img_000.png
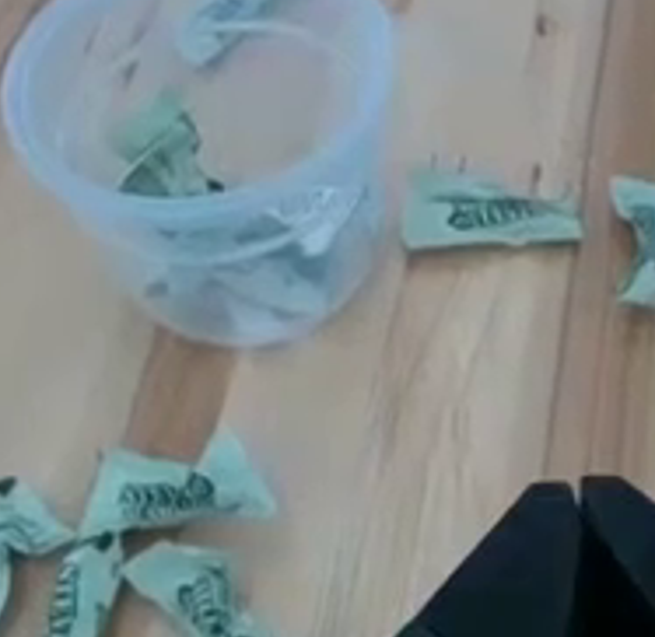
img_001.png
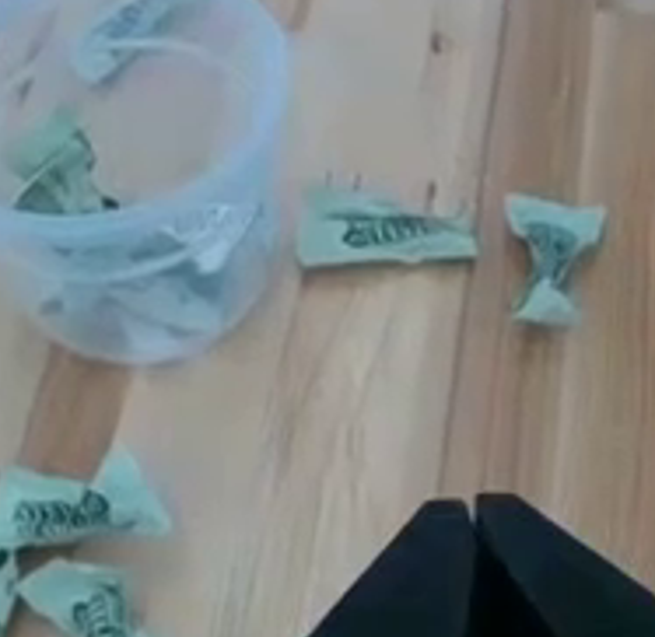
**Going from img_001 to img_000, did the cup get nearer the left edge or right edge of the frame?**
right edge

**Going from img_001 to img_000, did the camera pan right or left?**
left

